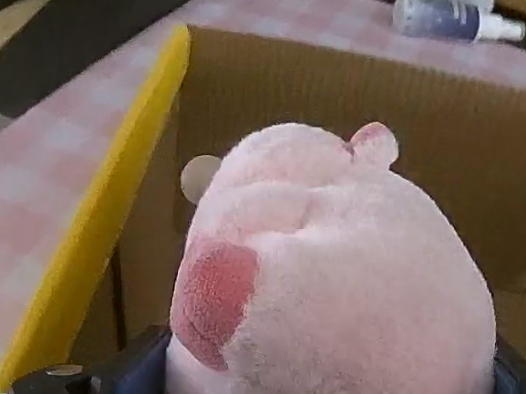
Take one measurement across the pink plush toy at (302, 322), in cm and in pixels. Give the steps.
Actual size ≈ 5.7 cm
Endpoints: (170, 322), (495, 322)
Apparent size = 495 − 170 = 325 px
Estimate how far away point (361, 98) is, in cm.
28.7
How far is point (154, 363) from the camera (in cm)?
11.7
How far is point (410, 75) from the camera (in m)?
0.282
